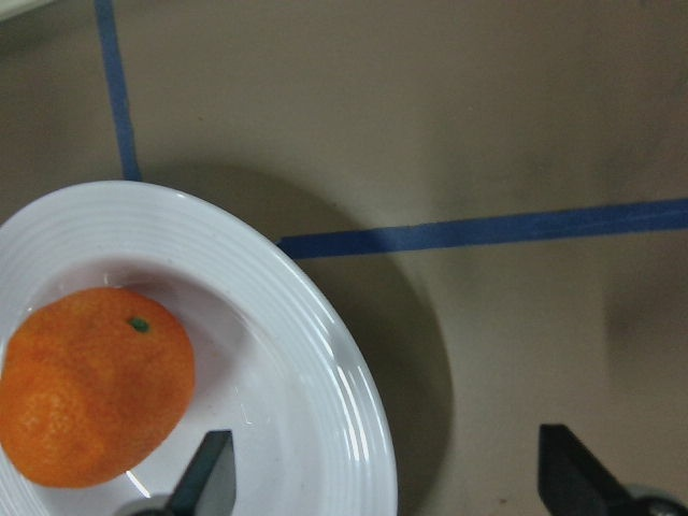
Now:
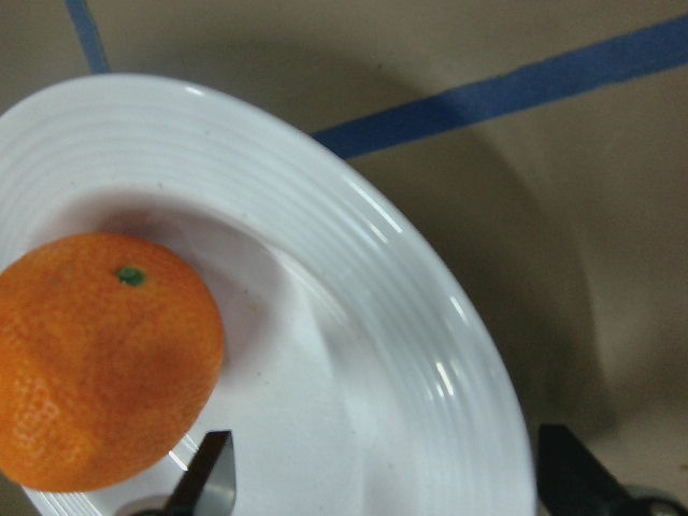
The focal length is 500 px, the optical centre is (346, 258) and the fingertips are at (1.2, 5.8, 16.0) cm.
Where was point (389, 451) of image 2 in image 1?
[302, 474]
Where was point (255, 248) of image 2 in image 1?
[229, 314]
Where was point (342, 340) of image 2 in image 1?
[280, 387]
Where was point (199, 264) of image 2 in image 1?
[182, 318]
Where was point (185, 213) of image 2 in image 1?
[184, 282]
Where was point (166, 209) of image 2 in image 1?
[170, 277]
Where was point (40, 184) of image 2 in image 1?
[71, 242]
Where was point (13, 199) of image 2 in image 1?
[44, 250]
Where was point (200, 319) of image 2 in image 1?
[187, 361]
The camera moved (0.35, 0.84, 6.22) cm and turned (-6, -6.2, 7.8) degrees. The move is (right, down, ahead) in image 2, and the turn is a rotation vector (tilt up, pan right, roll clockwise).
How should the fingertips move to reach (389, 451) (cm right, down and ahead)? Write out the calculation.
Match in image 1: (302, 474)
Lens distortion: small
Corrected for the turn = (302, 474) rotated by (6, 6.2, -7.8) degrees = (382, 415)
Disparity in y = 415 - 451 = -36 px
Pixels from centre = 415 - 258 = 157 px
Depth = (focal length × move down - pixels from centre × move ahead) / disparity = (500 × 0.84 - 157 × 6.22) / (-36) = (420 - 976.54) / (-36) = -556.54 / (-36) = 15.5 cm
Right of the camera = (x - centre x) × depth / focal length = (389 - 346) × 15.5 / 500 = 1.3 cm
Down from the camera = (y - centre y) × depth / focal length = (451 - 258) × 15.5 / 500 = 6.0 cm
Offset = (right, down, depth) - fingertips = (1.3, 6.0, 15.5) - (1.2, 5.8, 16.0) = (0.1, 0.2, -0.5) cm
Between the fingers? yes
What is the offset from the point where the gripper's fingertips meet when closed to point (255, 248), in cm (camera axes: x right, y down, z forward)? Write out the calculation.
Match in image 1: (229, 314)
Lens distortion: small
Corrected for the turn = (229, 314) rotated by (6, 6.2, -7.8) degrees = (290, 272)
Disparity in x = 290 - 255 = 35 px
Pixels from centre = 290 - 346 = -56 px
Depth = (focal length × move right - pixels from centre × move ahead) / disparity = (500 × 0.35 - (-56) × 6.22) / 35 = (175 - (-348.32)) / 35 = 523.32 / 35 = 15.0 cm
Right of the camera = (x - centre x) × depth / focal length = (255 - 346) × 15.0 / 500 = -2.7 cm
Down from the camera = (y - centre y) × depth / focal length = (248 - 258) × 15.0 / 500 = -0.3 cm
Offset = (right, down, depth) - fingertips = (-2.7, -0.3, 15.0) - (1.2, 5.8, 16.0) = (-3.9, -6.1, -1.0) cm
Between the fingers? no
